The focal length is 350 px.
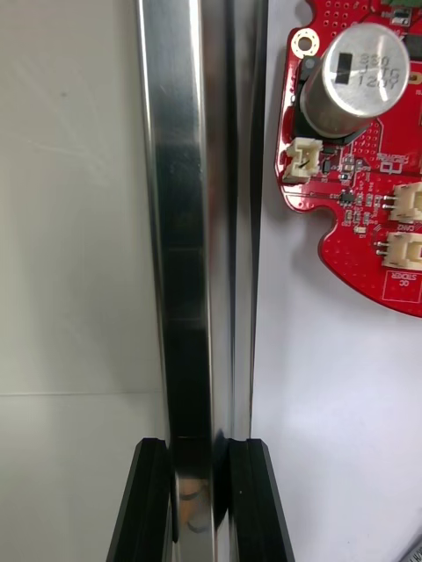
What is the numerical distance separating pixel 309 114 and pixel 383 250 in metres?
0.035

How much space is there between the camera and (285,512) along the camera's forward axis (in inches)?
4.86

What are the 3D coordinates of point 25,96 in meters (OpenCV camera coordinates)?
(-0.046, -0.048, 0.089)

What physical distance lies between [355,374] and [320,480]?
4.3cm

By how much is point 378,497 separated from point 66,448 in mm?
111

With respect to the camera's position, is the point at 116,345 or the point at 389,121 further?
the point at 116,345

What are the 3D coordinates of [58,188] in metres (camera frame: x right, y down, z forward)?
(-0.040, -0.025, 0.095)

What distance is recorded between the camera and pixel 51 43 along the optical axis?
0.279 feet

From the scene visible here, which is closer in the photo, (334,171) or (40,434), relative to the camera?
(334,171)

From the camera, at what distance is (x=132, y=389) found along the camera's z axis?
4.44 inches

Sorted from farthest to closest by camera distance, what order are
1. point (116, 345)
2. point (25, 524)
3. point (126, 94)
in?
point (25, 524)
point (116, 345)
point (126, 94)

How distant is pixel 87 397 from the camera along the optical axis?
4.50 inches

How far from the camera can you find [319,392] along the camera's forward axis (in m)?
0.109

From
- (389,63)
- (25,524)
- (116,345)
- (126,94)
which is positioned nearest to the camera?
(389,63)

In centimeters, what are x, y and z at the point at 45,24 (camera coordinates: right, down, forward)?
(-3.9, -6.3, 8.4)

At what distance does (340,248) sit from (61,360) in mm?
89

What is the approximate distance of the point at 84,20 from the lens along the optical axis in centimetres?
8.2

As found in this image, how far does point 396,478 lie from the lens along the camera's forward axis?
0.387ft

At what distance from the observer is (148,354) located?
108 millimetres

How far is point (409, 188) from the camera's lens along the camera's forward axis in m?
0.074

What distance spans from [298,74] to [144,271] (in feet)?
0.203

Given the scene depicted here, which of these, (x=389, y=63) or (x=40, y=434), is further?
(x=40, y=434)

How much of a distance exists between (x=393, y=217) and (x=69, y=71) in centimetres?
8.6
